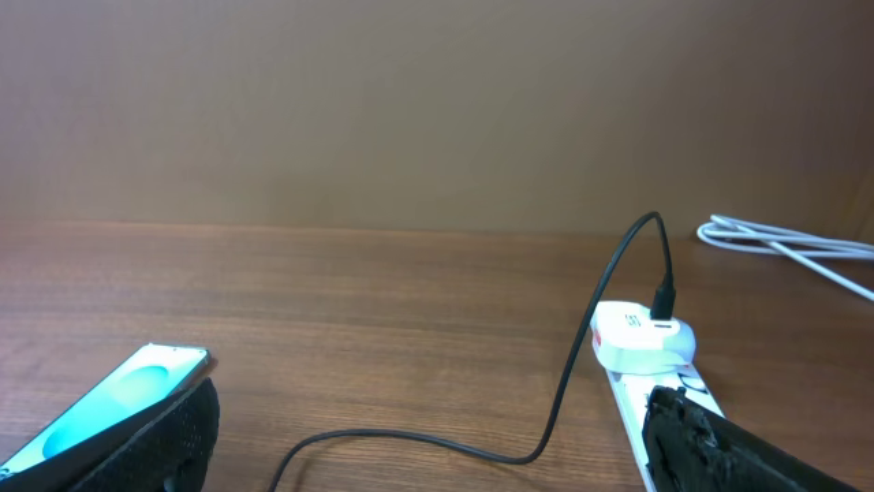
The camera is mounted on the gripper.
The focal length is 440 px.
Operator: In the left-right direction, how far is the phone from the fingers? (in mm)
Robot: left by 229
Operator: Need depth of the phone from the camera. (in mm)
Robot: 369
